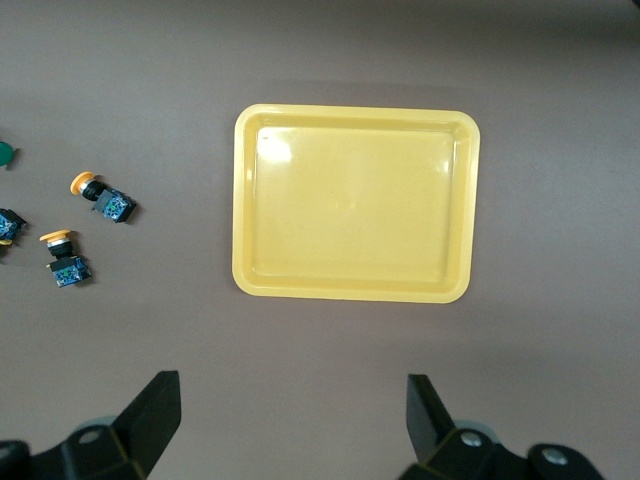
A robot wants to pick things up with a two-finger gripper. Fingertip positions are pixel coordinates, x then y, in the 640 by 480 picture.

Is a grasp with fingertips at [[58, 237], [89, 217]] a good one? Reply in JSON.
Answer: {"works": false, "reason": "finger_hits_object"}

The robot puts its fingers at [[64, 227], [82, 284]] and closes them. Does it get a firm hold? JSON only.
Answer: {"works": true}

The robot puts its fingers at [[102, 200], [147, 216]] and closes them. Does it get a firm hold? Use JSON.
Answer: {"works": false, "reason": "finger_hits_object"}

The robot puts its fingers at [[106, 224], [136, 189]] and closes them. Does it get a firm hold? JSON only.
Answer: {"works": true}

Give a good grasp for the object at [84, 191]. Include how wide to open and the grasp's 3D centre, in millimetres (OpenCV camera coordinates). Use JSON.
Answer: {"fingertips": [[98, 214], [118, 181]], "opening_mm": 58, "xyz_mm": [-312, -63, 561]}

